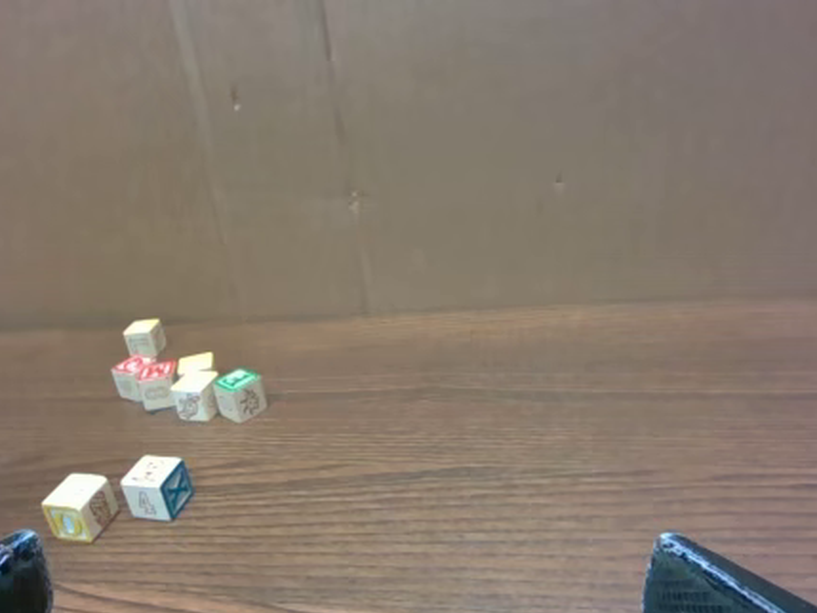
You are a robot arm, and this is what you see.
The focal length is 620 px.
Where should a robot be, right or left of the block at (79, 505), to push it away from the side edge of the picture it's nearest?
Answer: left
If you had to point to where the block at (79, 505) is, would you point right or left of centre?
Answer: left
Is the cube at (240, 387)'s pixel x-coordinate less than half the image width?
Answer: yes
